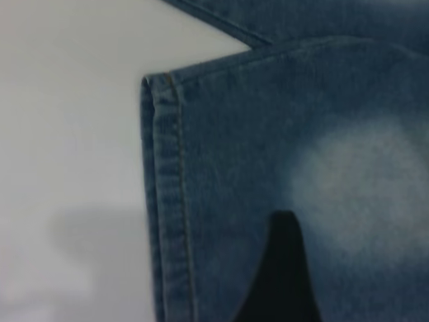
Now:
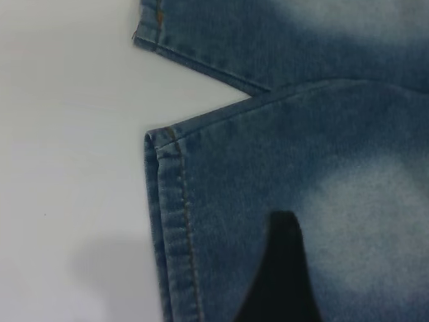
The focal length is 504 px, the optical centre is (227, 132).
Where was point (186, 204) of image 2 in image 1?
[181, 153]
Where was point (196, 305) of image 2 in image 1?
[186, 254]
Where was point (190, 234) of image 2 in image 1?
[184, 184]
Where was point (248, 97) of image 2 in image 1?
[250, 48]
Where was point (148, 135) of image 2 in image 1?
[145, 80]
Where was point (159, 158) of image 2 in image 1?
[155, 103]
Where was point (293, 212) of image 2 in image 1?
[289, 168]
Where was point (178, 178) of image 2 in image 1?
[174, 126]
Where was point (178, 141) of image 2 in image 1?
[176, 88]
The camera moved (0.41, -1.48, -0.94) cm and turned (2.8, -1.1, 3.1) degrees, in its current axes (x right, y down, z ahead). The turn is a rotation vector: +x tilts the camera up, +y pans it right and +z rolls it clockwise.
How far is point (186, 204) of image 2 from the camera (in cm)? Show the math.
In image 1: (181, 153)
Lens distortion: small
Corrected for the turn = (181, 153) rotated by (-2.8, 1.1, -3.1) degrees = (192, 180)
Shift in y = 180 - 204 = -24 px
Pixels from centre = 180 - 132 = 48 px
Depth = (focal length * move down - pixels from centre * move ahead) / shift = (504 * (-1.48) - 48 * (-0.94)) / (-24) = (-745.92 - (-45.12)) / (-24) = -700.8 / (-24) = 29.2 cm
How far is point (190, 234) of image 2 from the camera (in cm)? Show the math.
In image 1: (184, 184)
Lens distortion: small
Corrected for the turn = (184, 184) rotated by (-2.8, 1.1, -3.1) degrees = (197, 211)
Shift in y = 211 - 234 = -23 px
Pixels from centre = 211 - 132 = 79 px
Depth = (focal length * move down - pixels from centre * move ahead) / shift = (504 * (-1.48) - 79 * (-0.94)) / (-23) = (-745.92 - (-74.26)) / (-23) = -671.66 / (-23) = 29.2 cm
